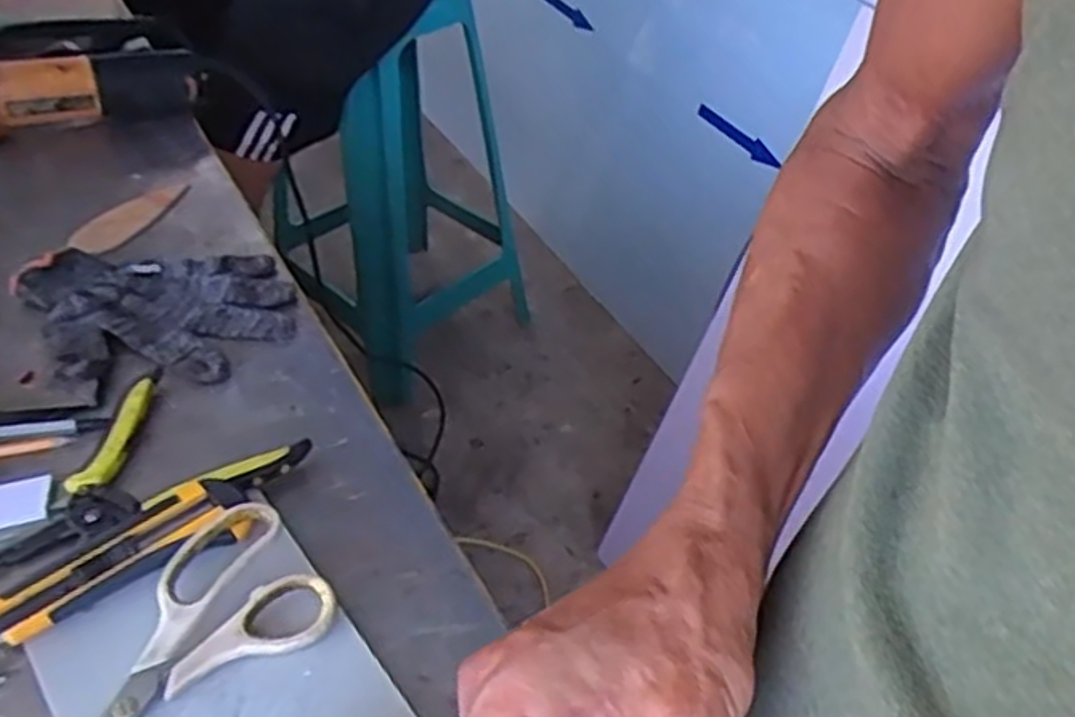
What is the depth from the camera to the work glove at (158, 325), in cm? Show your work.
Opposite edges: (15, 294), (299, 301)
Physical size across the line of sight ~ 20.9 cm
Apparent size = sqrt((299 - 15)**2 + (301 - 294)**2) = 284 px
Focal length ~ 940 px
Distance = focal length * physical size / apparent size = 940 * 20.9 / 284 = 69.2 cm
